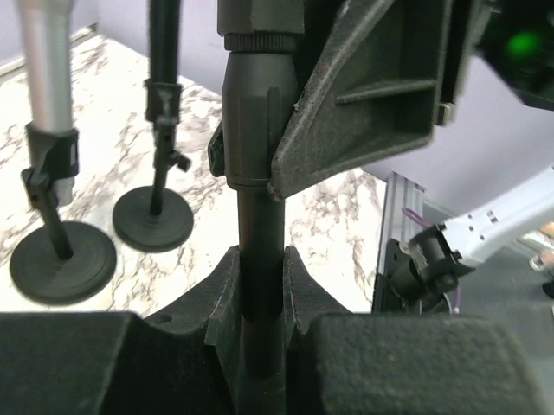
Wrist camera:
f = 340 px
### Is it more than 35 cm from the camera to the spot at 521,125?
Yes.

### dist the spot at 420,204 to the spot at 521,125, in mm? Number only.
242

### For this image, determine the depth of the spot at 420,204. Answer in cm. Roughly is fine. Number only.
77

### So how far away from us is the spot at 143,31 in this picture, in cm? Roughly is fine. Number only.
73

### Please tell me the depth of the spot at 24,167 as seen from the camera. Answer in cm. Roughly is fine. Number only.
48

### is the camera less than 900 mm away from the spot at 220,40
Yes.

